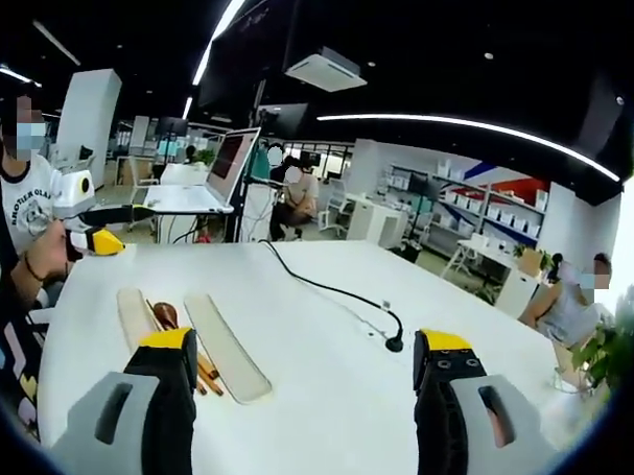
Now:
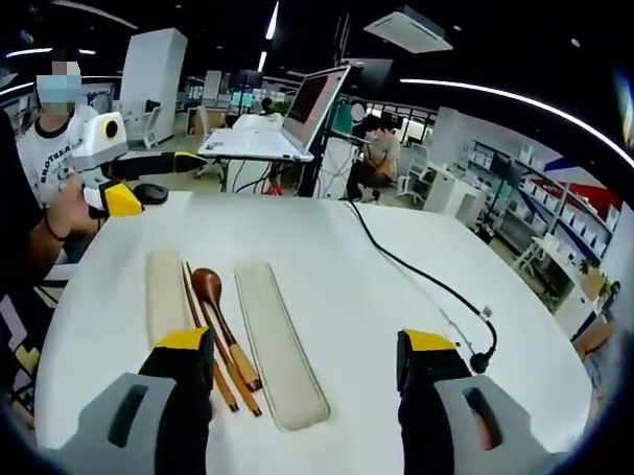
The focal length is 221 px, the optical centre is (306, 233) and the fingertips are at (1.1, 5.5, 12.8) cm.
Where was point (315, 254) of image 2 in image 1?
[243, 285]
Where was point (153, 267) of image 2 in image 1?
[121, 303]
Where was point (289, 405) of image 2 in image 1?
[242, 386]
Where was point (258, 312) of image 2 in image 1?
[207, 329]
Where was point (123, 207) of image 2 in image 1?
[109, 247]
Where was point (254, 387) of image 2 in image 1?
[213, 375]
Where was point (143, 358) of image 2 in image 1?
[127, 360]
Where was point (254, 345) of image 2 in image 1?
[208, 348]
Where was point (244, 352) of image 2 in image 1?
[201, 353]
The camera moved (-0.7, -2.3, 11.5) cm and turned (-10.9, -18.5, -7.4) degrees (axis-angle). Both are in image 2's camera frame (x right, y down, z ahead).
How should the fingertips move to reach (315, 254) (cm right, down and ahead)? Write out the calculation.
Match in image 1: (243, 285)
Lens distortion: too large to triangulate
Depth by eye ≈ 38.6 cm
Right of the camera = (x - centre x) · depth / focal length = (315 - 306) · 38.6 / 221 = 1.6 cm
Down from the camera = (y - centre y) · depth / focal length = (254 - 233) · 38.6 / 221 = 3.7 cm
From the fingertips = (right, down, depth) - fingertips = (1.6, 3.7, 38.6) - (1.1, 5.5, 12.8) = (0.5, -1.8, 25.8) cm
Is that point where the fingertips would close? no
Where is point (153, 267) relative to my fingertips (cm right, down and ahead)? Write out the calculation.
Match in image 1: (121, 303)
Lens distortion: too large to triangulate
Depth by eye ≈ 26.1 cm
Right of the camera ≈ -22.3 cm
Down from the camera ≈ 4.9 cm
From the fingertips = (right, down, depth) - fingertips = (-22.3, 4.9, 26.1) - (1.1, 5.5, 12.8) = (-23.4, -0.6, 13.3) cm
Is that point where the fingertips would close? no
